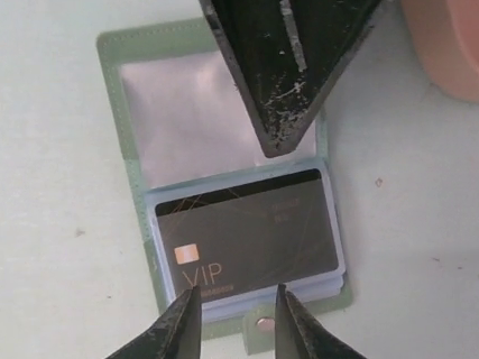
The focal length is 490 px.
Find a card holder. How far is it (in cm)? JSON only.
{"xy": [193, 157], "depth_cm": 23.8}
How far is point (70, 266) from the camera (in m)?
0.245
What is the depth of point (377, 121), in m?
0.262
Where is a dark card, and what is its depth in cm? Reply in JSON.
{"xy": [246, 232], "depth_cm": 24.3}
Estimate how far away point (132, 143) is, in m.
0.236
